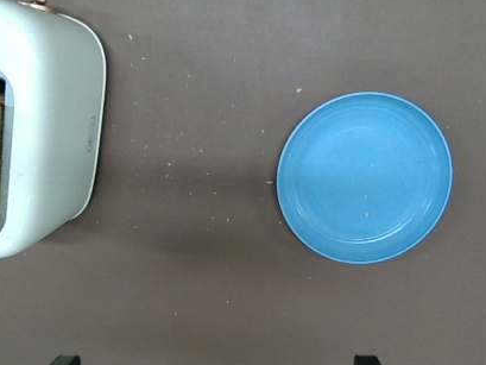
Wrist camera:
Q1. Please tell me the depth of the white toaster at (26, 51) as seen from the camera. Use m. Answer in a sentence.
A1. The white toaster at (26, 51) lies at roughly 0.360m from the camera.

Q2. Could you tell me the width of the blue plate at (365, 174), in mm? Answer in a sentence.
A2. The blue plate at (365, 174) is approximately 198mm in width.

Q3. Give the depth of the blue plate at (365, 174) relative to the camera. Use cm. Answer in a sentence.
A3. In this image, the depth of the blue plate at (365, 174) is roughly 53.7cm.

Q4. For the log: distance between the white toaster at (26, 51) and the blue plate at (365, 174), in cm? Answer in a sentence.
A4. The 3D distance between the white toaster at (26, 51) and the blue plate at (365, 174) comes to 36.8cm.

